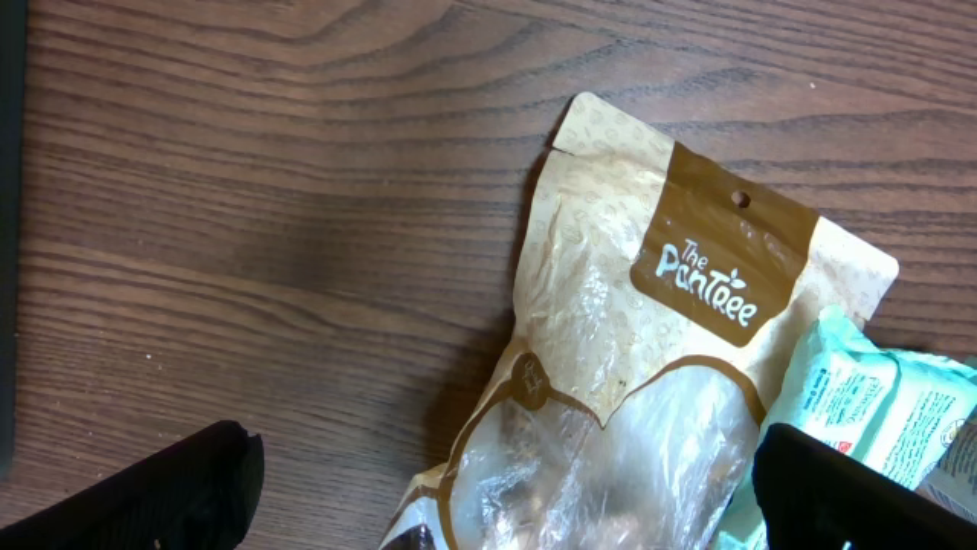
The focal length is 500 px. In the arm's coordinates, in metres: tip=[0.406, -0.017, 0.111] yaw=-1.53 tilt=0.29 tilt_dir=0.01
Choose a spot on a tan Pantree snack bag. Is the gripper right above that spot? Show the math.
Tan Pantree snack bag: at (683, 269)
Spot straight below the gripper: (485, 310)
Gap right in the image ~ 0.072 m
Gap up in the image ~ 0.022 m
Image right, in the arm's axes = (cos(yaw), sin(yaw)) = (cos(-1.53), sin(-1.53)) = (0.041, -0.999)
Image up, in the arm's axes = (-sin(yaw), cos(yaw)) = (0.999, 0.041)
Move = gap right * image right + gap up * image up = 0.072 * (0.041, -0.999) + 0.022 * (0.999, 0.041) = (0.025, -0.071) m
Goal = tip + move = (0.406, -0.017) + (0.025, -0.071) = (0.431, -0.088) m
Distance to move = sqrt(0.025**2 + (-0.071)**2) = 0.075 m
Lined up (within 0.02 m)? 0.075 >= 0.02, so no
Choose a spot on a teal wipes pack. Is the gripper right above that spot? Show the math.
Teal wipes pack: at (883, 402)
Spot straight below the gripper: (485, 310)
Gap right in the image ~ 0.147 m
Gap up in the image ~ -0.025 m
Image right, in the arm's axes = (cos(yaw), sin(yaw)) = (cos(-1.53), sin(-1.53)) = (0.041, -0.999)
Image up, in the arm's axes = (-sin(yaw), cos(yaw)) = (0.999, 0.041)
Move = gap right * image right + gap up * image up = 0.147 * (0.041, -0.999) + (-0.025) * (0.999, 0.041) = (-0.019, -0.148) m
Goal = tip + move = (0.406, -0.017) + (-0.019, -0.148) = (0.387, -0.165) m
Distance to move = sqrt((-0.019)**2 + (-0.148)**2) = 0.149 m
Lined up (within 0.02 m)? 0.149 >= 0.02, so no
